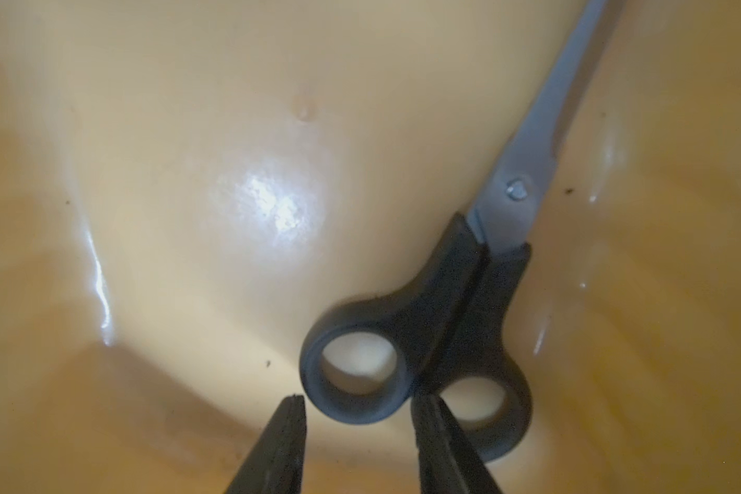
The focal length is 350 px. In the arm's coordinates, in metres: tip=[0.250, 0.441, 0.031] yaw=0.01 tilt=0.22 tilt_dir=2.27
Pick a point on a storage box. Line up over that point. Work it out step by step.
Storage box: pixel (145, 95)
Where the gripper would land: (374, 358)
Gap right in the picture ≈ -0.058 m
Gap up in the picture ≈ 0.074 m
Picture right, in the arm's axes = (cos(yaw), sin(yaw)) = (cos(0.01), sin(0.01)) = (1.000, 0.010)
Picture up, in the arm's axes = (-sin(yaw), cos(yaw)) = (-0.010, 1.000)
Move = gap right × picture right + gap up × picture up = -0.058 × (1.000, 0.010) + 0.074 × (-0.010, 1.000) = (-0.059, 0.073) m
Target = tip + move = (0.250, 0.441) + (-0.059, 0.073) = (0.191, 0.514) m
Length of the move = √((-0.059)² + 0.073²) = 0.094 m
Lined up before moving (within 0.02 m)? 0.094 ≥ 0.02, so no
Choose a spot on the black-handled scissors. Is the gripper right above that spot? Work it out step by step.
Black-handled scissors: pixel (509, 204)
Where the gripper would land: (374, 358)
Gap right in the picture ≈ 0.033 m
Gap up in the picture ≈ 0.050 m
Picture right, in the arm's axes = (cos(yaw), sin(yaw)) = (cos(0.01), sin(0.01)) = (1.000, 0.010)
Picture up, in the arm's axes = (-sin(yaw), cos(yaw)) = (-0.010, 1.000)
Move = gap right × picture right + gap up × picture up = 0.033 × (1.000, 0.010) + 0.050 × (-0.010, 1.000) = (0.033, 0.050) m
Target = tip + move = (0.250, 0.441) + (0.033, 0.050) = (0.283, 0.491) m
Length of the move = √(0.033² + 0.050²) = 0.060 m
Lined up (within 0.02 m)? 0.060 ≥ 0.02, so no
